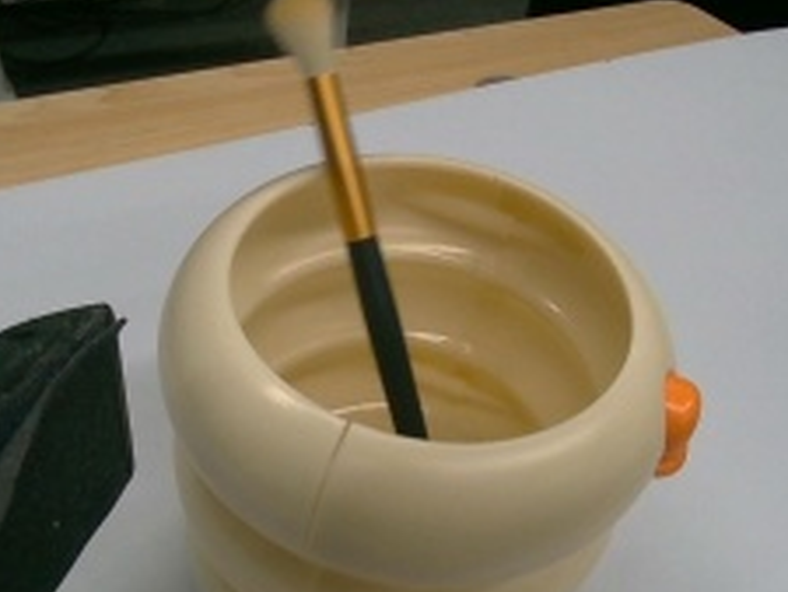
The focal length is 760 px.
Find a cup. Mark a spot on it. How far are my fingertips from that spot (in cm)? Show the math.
Where the fingertips would meet: pixel (489, 348), depth ≈ 11.4 cm
Cup: pixel (394, 551), depth ≈ 12.3 cm
Forward = object depth − fingertip depth = 12.3 − 11.4 = 0.9 cm
Right of the fingertips ≈ -1.4 cm
Down from the fingertips ≈ 3.3 cm
Distance = √(forward² + right² + down²) = √(0.9² + (-1.4)² + 3.3²) = 3.7 cm
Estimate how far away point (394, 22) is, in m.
2.076
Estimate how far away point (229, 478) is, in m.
0.128
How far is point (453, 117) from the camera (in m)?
0.382
